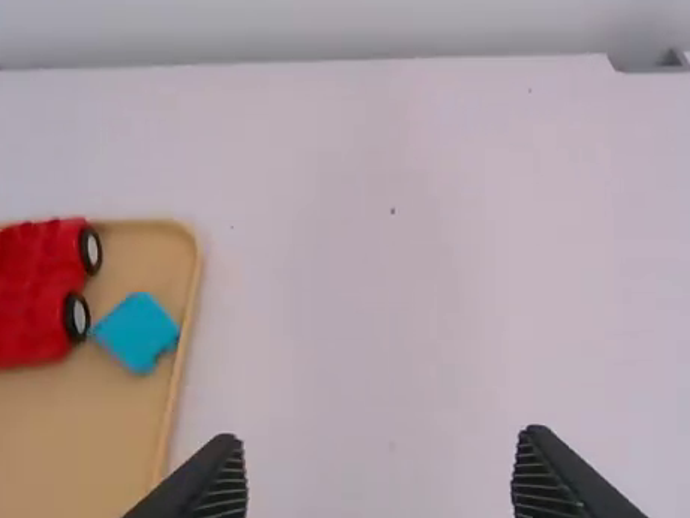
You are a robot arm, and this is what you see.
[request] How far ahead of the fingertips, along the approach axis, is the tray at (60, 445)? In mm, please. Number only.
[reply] 144
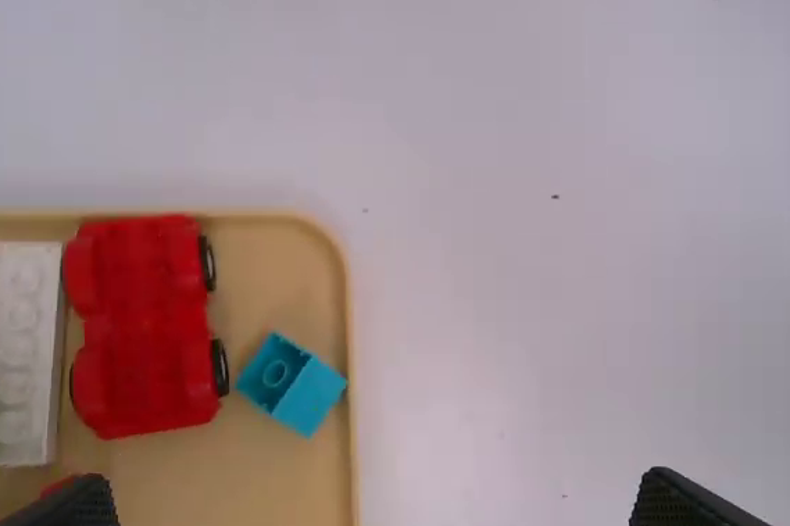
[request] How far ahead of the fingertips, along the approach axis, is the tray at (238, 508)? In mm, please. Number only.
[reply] 115
